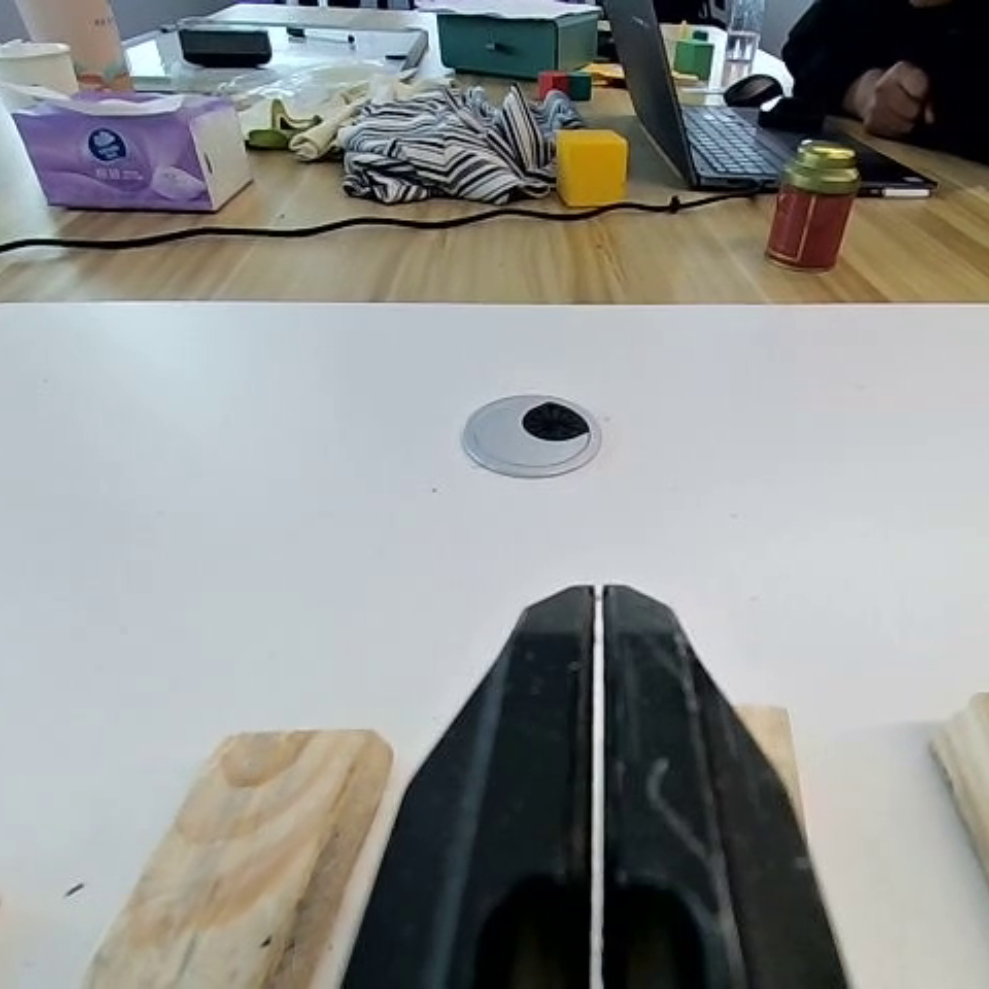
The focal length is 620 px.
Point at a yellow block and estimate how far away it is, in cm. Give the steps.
Location: (590, 159)
Edge pixels: (557, 168), (625, 168)
Size in the image = 625 - 557 = 68 px
Physical size ~ 5.8 cm
Distance = focal length * physical size / size in the image = 620 * 5.8 / 68 = 52.9 cm
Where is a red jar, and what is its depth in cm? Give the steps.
Location: (819, 186)
Edge pixels: (780, 195), (847, 215)
Size in the image = sqrt((847 - 780)**2 + (215 - 195)**2) = 70 px
Physical size ~ 4.9 cm
Distance = focal length * physical size / size in the image = 620 * 4.9 / 70 = 43.4 cm
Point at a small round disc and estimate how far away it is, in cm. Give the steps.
Location: (526, 433)
Edge pixels: (464, 436), (600, 436)
Size in the image = 600 - 464 = 136 px
Physical size ~ 6.0 cm
Distance = focal length * physical size / size in the image = 620 * 6.0 / 136 = 27.4 cm
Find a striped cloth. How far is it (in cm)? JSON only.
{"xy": [444, 143], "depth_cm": 53.6}
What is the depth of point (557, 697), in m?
0.070
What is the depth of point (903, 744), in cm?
17.8
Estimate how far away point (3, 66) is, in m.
0.512
